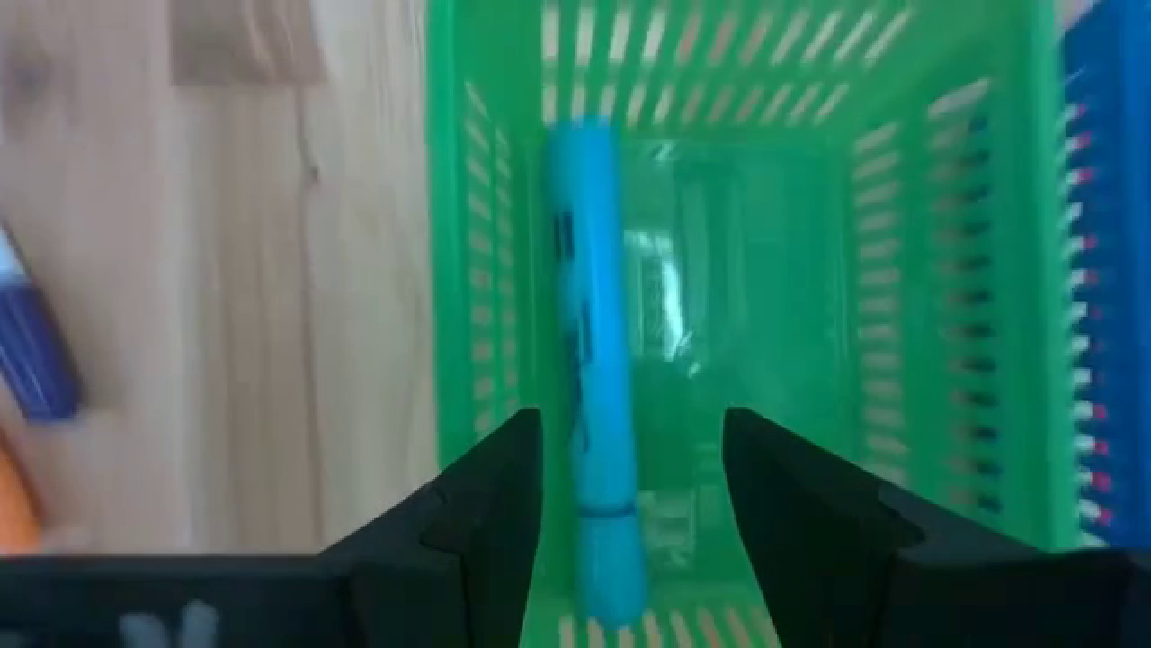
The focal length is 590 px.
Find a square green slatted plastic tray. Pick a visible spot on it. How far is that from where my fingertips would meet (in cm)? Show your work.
Where the fingertips would meet: at (633, 425), depth ≈ 10.9 cm
Square green slatted plastic tray: at (849, 243), depth ≈ 15.5 cm
Ahead = object depth − fingertip depth = 15.5 − 10.9 = 4.6 cm
Right of the fingertips ≈ 6.2 cm
Down from the fingertips ≈ -4.0 cm
Total distance = √(ahead² + right² + down²) = √(4.6² + 6.2² + (-4.0)²) = 8.7 cm
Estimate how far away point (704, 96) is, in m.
0.136
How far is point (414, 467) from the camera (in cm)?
15.5
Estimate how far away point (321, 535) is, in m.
0.153
